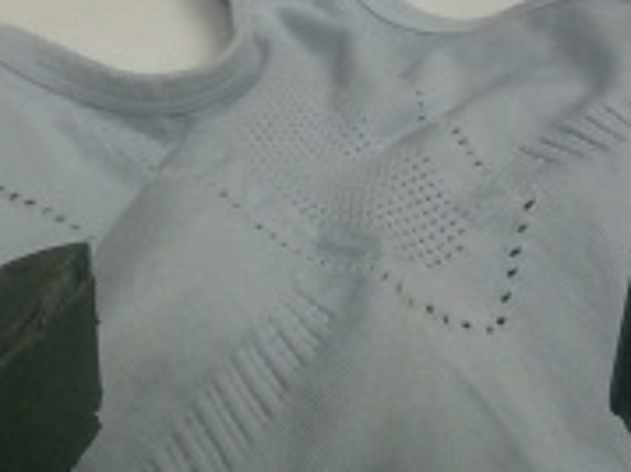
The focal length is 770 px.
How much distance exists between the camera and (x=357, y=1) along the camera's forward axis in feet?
0.989

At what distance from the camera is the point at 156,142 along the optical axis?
9.95 inches

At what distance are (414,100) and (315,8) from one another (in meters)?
0.059

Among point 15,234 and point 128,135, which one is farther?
point 128,135

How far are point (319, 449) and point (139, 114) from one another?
0.135 metres

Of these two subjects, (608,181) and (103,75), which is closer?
(608,181)

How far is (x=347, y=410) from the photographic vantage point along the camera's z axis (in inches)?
7.01

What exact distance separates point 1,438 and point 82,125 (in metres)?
0.190

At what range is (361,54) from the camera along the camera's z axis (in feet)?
0.922

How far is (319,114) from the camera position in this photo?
0.264 metres

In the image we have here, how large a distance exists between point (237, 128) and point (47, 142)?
0.200ft

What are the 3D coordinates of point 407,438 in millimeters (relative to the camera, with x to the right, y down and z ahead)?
(21, 46, 173)

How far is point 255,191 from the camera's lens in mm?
238

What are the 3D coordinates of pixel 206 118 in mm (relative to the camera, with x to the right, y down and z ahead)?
(-37, -39, 258)

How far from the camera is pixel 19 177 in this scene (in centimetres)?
22.8

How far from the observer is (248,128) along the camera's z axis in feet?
0.840

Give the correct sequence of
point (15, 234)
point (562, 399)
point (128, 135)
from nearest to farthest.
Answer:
point (562, 399) < point (15, 234) < point (128, 135)

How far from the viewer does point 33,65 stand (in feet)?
0.818

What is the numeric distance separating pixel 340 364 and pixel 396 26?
6.12 inches

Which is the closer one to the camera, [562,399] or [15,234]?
[562,399]

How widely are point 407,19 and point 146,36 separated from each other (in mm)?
101

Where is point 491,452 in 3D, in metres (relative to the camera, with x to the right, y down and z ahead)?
(0.041, 0.050, 0.176)

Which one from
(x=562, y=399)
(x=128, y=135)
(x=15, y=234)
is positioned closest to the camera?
(x=562, y=399)
